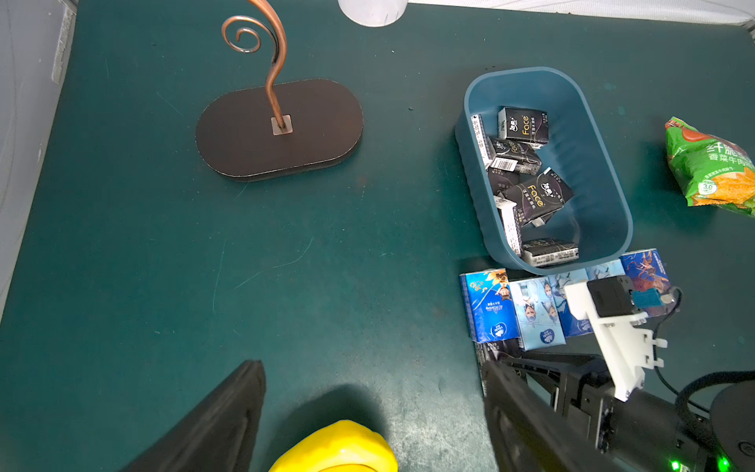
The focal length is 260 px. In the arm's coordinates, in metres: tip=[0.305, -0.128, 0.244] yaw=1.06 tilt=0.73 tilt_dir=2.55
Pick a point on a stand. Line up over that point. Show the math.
Stand: pixel (282, 128)
Where the gripper would land: (359, 326)
Error right in the picture ≈ -0.104 m
Error up in the picture ≈ 0.232 m
Picture right, in the arm's axes = (cos(yaw), sin(yaw)) = (cos(1.06), sin(1.06)) = (0.489, 0.872)
Picture up, in the arm's axes = (-sin(yaw), cos(yaw)) = (-0.872, 0.489)
Move = error right × picture right + error up × picture up = -0.104 × (0.489, 0.872) + 0.232 × (-0.872, 0.489) = (-0.253, 0.023) m
Goal = tip + move = (0.305, -0.128) + (-0.253, 0.023) = (0.052, -0.105) m
Distance to move = √((-0.253)² + 0.023²) = 0.254 m
Lined up to begin with (within 0.02 m)? 0.254 ≥ 0.02, so no
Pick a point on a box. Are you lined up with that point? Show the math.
Box: pixel (593, 172)
Where the gripper would land: (359, 326)
Error right in the picture ≈ 0.282 m
Error up in the picture ≈ 0.170 m
Picture right, in the arm's axes = (cos(yaw), sin(yaw)) = (cos(1.06), sin(1.06)) = (0.489, 0.872)
Picture up, in the arm's axes = (-sin(yaw), cos(yaw)) = (-0.872, 0.489)
Move = error right × picture right + error up × picture up = 0.282 × (0.489, 0.872) + 0.170 × (-0.872, 0.489) = (-0.010, 0.329) m
Goal = tip + move = (0.305, -0.128) + (-0.010, 0.329) = (0.295, 0.201) m
Distance to move = √((-0.010)² + 0.329²) = 0.329 m
Lined up (within 0.02 m)? 0.329 ≥ 0.02, so no
